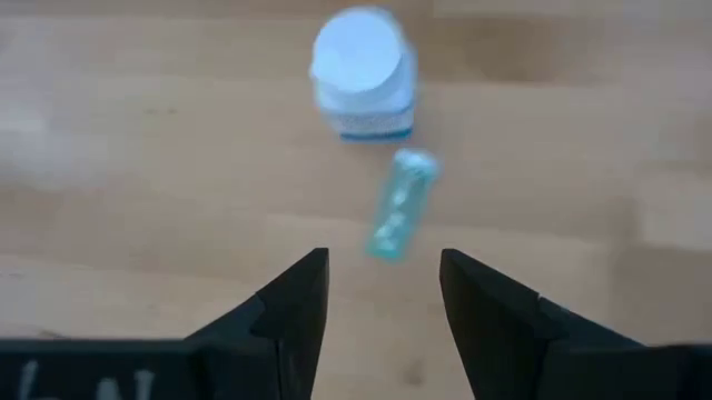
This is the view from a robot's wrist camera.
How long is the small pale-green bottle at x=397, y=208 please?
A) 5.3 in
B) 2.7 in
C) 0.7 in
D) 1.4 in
B) 2.7 in
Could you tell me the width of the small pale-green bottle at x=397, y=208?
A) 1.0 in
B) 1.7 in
A) 1.0 in
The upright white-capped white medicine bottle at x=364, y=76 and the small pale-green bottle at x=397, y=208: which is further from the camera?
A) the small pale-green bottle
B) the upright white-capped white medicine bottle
A) the small pale-green bottle
